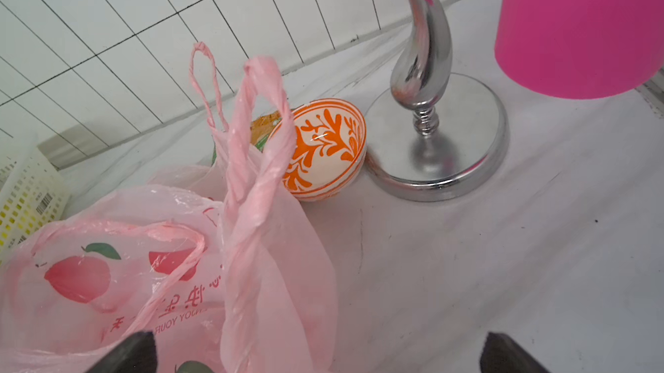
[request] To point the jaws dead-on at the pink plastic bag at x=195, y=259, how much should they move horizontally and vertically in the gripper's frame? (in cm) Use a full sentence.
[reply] Aligning the claw with the pink plastic bag at x=195, y=259 in the end effector's frame takes 10.3 cm to the left and 10.2 cm down.
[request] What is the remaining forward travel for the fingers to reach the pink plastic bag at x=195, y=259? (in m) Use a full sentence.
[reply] Measured along the approach axis, the fingertips are short of the pink plastic bag at x=195, y=259 by 0.148 m.
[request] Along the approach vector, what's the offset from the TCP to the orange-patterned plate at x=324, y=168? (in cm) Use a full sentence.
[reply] Looking down the gripper's axis, the fingertips are behind the orange-patterned plate at x=324, y=168 by 26.7 cm.
